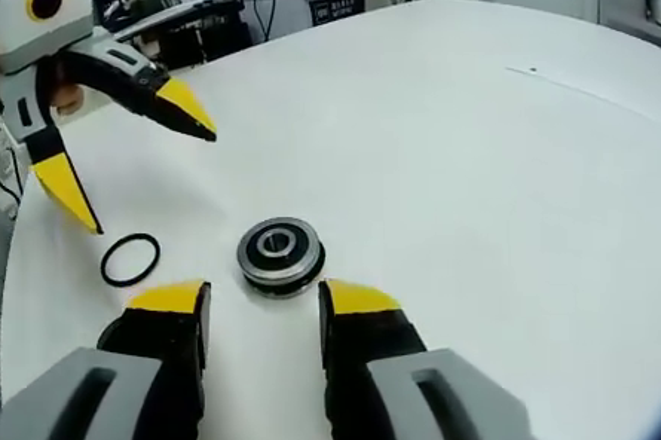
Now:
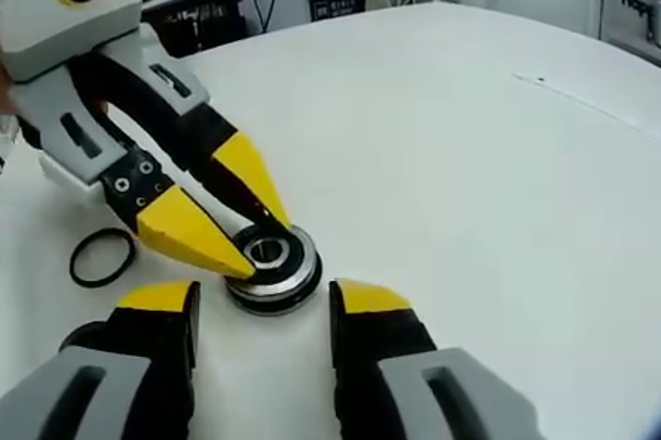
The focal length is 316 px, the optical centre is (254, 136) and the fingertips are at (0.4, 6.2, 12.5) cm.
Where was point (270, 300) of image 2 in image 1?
[279, 283]
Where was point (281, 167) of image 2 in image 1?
[286, 168]
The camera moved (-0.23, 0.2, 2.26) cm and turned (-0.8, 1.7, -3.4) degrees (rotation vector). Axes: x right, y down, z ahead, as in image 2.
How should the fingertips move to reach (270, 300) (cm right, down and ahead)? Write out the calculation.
Match in image 1: (279, 283)
Lens distortion: large, but it mostly cancels out here
Corrected for the turn = (279, 283) rotated by (0.8, -1.7, 3.4) degrees = (261, 278)
Shift in y = 278 - 300 = -22 px
Pixels from centre = 278 - 136 = 142 px
Depth = (focal length * move down - pixels from centre * move ahead) / shift = (316 * 0.2 - 142 * 2.26) / (-22) = (63.2 - 320.92) / (-22) = -257.72 / (-22) = 11.7 cm
Right of the camera: about 0.7 cm
Down from the camera: about 6.7 cm
Offset = (right, down, depth) - fingertips = (0.7, 6.7, 11.7) - (0.4, 6.2, 12.5) = (0.3, 0.5, -0.8) cm
Between the fingers? yes
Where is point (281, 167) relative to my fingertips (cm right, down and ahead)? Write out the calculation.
Match in image 1: (286, 168)
Lens distortion: small
Corrected for the turn = (286, 168) rotated by (0.8, -1.7, 3.4) degrees = (275, 165)
Shift in x = 275 - 281 = -6 px, too small to triangulate
Depth: about 21.1 cm
Right of the camera = (x - centre x) * depth / focal length = (281 - 254) * 21.1 / 316 = 1.8 cm
Down from the camera = (y - centre y) * depth / focal length = (167 - 136) * 21.1 / 316 = 2.1 cm
Offset = (right, down, depth) - fingertips = (1.8, 2.1, 21.1) - (0.4, 6.2, 12.5) = (1.4, -4.1, 8.6) cm
Between the fingers? no
